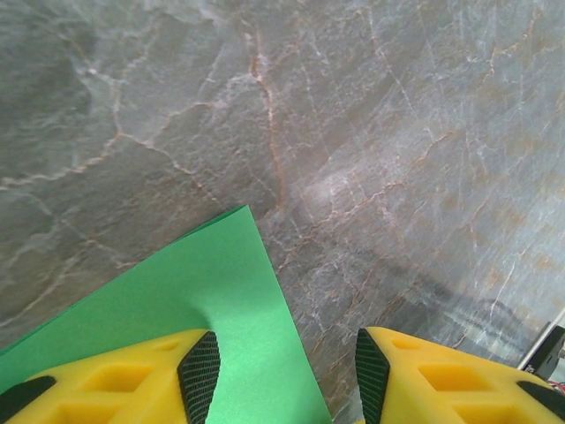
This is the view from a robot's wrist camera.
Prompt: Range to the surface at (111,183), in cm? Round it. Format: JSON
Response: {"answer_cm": 7}

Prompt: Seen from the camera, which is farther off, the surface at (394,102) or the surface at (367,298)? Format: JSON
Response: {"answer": "surface at (367,298)"}

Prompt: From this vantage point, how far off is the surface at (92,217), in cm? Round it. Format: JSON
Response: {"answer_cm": 7}

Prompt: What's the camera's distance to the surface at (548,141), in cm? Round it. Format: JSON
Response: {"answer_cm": 20}

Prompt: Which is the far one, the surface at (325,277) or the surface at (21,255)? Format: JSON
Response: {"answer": "surface at (325,277)"}

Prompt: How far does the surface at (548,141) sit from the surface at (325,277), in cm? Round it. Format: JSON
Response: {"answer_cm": 18}

